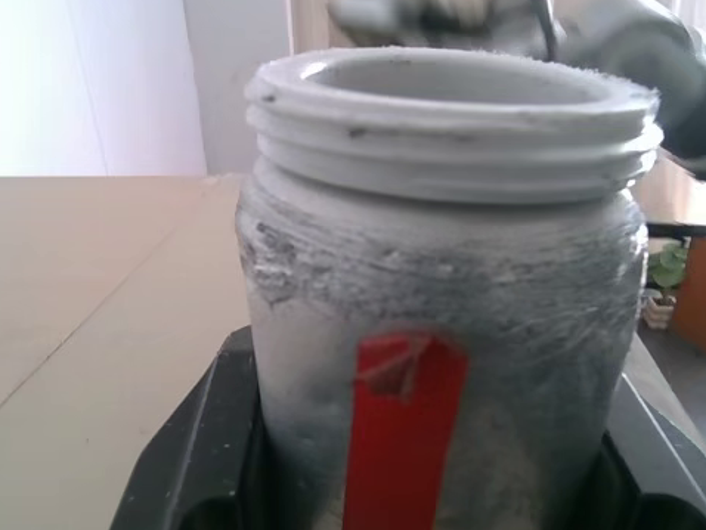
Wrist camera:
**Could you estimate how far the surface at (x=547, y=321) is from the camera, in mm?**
56 mm.

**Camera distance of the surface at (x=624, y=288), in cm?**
6 cm.

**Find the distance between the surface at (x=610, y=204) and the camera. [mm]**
59 mm.

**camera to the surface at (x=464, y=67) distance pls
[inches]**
3 in.

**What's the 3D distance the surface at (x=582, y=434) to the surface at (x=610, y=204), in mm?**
24 mm.

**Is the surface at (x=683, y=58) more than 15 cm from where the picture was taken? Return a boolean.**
True

